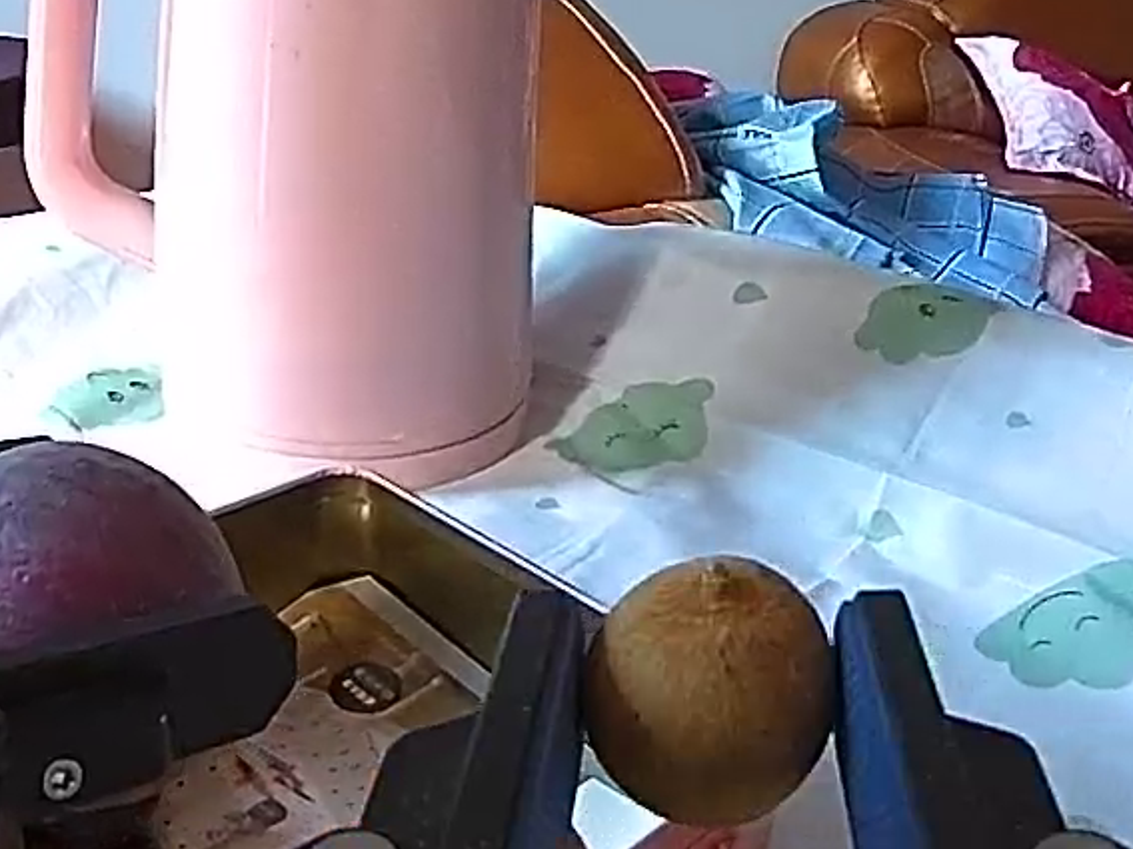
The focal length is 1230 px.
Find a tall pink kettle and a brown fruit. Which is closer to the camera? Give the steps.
Tall pink kettle: at (344, 166), depth: about 36.7 cm
Brown fruit: at (710, 680), depth: about 10.7 cm
Depths: 10.7 < 36.7
Answer: brown fruit
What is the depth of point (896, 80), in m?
2.522
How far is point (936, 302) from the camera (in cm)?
45.8
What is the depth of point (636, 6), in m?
2.656
